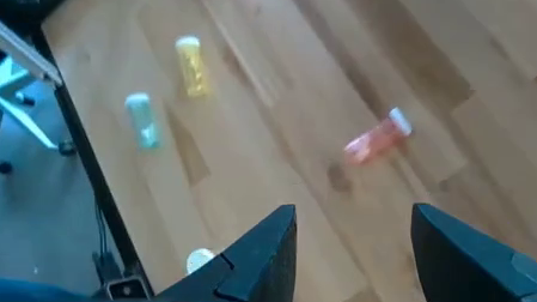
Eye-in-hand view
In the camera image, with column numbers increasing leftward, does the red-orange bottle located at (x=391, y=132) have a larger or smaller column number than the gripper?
smaller

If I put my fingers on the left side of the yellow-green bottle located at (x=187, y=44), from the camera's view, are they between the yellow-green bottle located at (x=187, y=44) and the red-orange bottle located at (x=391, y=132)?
no

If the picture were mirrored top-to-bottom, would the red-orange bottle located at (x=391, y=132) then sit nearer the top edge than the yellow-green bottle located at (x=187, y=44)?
yes

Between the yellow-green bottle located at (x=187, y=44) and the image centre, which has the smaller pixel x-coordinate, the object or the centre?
the object

